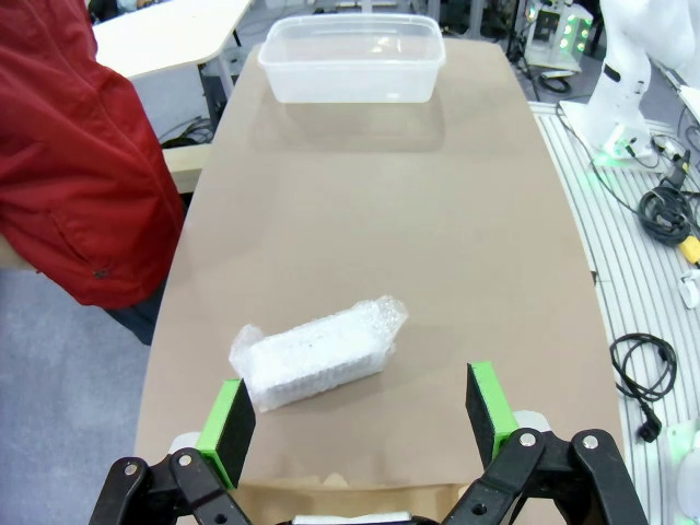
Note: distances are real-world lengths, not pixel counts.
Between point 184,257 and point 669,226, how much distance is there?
3.062 feet

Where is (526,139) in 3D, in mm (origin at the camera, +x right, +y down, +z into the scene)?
(308, -232, 637)

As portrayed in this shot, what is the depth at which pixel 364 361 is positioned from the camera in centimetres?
39.4

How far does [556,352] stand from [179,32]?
1223 mm

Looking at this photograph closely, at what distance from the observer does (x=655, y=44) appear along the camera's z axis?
19.41 inches

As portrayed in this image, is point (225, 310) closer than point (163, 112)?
Yes

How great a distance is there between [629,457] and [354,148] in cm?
68.5

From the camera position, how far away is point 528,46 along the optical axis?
7.546ft

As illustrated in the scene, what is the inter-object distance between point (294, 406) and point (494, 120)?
58.5cm

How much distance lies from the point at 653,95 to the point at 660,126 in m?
2.068

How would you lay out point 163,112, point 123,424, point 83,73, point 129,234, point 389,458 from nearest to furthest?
point 389,458 → point 83,73 → point 129,234 → point 123,424 → point 163,112

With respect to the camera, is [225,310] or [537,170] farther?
[537,170]

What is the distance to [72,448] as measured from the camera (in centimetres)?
121.5

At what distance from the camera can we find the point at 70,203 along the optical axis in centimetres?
48.0

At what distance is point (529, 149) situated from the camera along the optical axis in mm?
624

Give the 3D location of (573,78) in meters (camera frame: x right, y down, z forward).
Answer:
(1.623, -1.414, 2.382)

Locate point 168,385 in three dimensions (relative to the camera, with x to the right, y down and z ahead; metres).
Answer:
(-0.229, 0.144, 0.443)

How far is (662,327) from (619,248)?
18.3 cm

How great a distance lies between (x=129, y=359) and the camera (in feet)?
4.649

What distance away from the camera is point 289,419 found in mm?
423

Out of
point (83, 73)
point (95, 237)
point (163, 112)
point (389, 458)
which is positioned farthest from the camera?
point (163, 112)

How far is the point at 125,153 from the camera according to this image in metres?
0.535

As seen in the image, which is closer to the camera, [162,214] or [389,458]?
[389,458]
